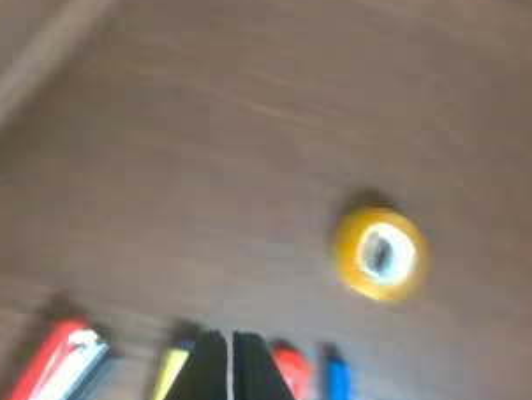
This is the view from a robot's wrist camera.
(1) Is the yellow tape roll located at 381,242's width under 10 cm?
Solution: yep
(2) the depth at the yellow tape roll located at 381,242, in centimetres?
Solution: Its depth is about 38.4 cm.
